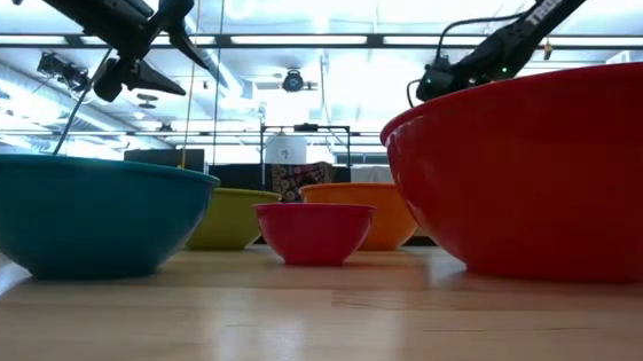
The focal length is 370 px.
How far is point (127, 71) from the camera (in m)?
0.501
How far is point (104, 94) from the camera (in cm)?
50.3
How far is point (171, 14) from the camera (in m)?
0.460
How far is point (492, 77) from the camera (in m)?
0.599
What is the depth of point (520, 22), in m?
0.557
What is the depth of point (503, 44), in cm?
56.0
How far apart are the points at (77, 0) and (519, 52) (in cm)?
58.8
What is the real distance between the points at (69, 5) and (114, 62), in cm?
9.2
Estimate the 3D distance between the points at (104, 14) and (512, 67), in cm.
56.8
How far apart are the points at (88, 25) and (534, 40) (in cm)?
60.5
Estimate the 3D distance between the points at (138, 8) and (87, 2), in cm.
6.9
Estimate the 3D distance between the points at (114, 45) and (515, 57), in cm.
56.1
